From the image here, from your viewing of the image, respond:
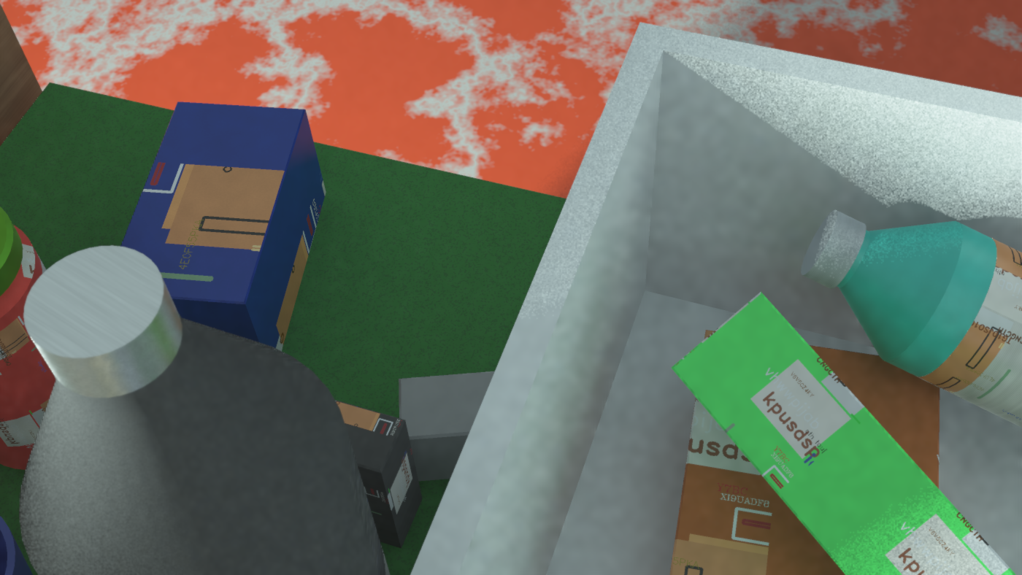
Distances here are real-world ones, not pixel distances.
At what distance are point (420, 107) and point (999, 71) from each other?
0.78 m

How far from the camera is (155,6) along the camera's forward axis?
1823 mm

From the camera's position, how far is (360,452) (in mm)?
512

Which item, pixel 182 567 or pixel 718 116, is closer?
pixel 182 567

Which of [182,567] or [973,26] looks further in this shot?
[973,26]

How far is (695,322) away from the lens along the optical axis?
2.067 ft

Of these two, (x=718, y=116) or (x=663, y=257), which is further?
(x=663, y=257)

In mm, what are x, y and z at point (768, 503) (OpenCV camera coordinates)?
(104, 87, 498)

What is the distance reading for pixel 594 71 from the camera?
1.70 metres

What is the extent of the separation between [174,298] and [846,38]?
1354 millimetres

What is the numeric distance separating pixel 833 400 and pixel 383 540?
0.22 metres

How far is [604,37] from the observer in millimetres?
1743

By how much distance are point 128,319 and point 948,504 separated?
0.30 metres

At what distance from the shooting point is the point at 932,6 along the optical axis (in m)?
1.75

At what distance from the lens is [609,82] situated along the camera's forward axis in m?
1.69

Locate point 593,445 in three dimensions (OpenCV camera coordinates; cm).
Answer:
(3.9, 7.5, 59.0)

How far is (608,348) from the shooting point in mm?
567
